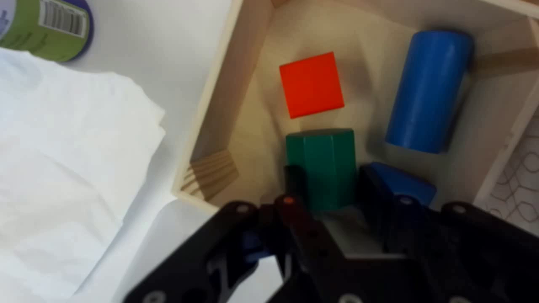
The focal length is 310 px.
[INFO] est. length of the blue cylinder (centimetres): 6.7
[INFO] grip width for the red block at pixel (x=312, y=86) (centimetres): 3.1
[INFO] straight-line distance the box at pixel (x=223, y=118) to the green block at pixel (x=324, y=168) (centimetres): 6.7
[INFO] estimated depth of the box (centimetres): 18.5
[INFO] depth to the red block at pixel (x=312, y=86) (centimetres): 17.2
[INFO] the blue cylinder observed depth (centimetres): 17.5
